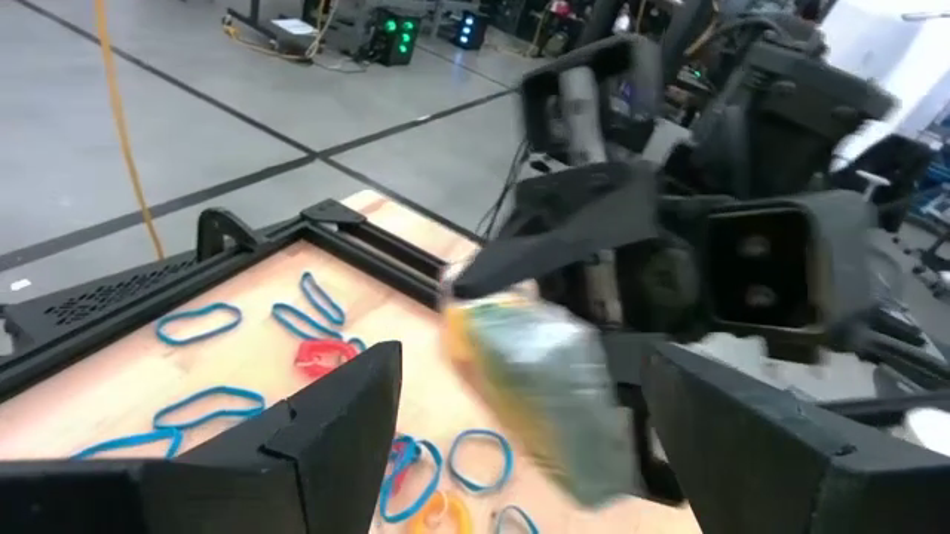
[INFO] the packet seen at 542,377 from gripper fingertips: 0.3 in
